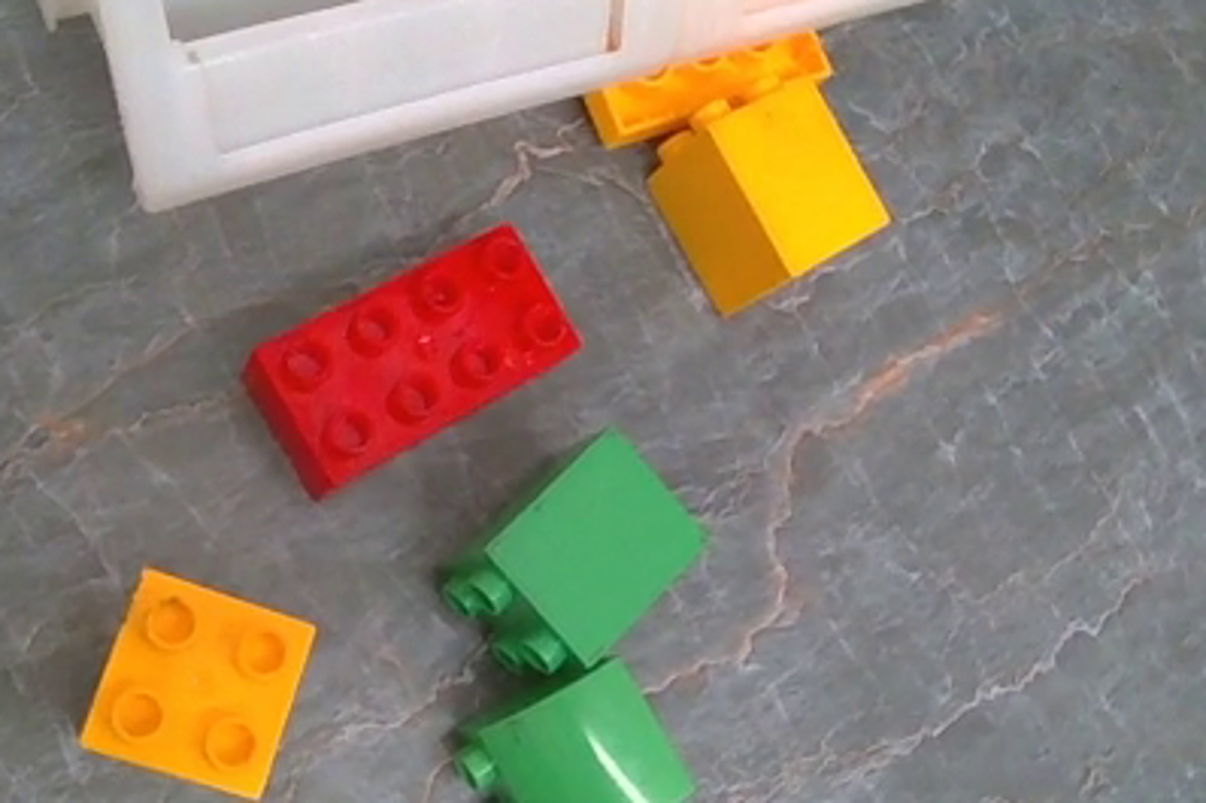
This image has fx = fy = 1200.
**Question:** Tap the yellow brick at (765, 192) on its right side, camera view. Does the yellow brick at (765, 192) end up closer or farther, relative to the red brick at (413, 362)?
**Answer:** closer

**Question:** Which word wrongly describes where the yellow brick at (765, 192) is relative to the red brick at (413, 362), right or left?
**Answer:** left

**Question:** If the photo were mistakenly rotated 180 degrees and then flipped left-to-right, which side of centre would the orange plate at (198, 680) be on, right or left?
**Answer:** left

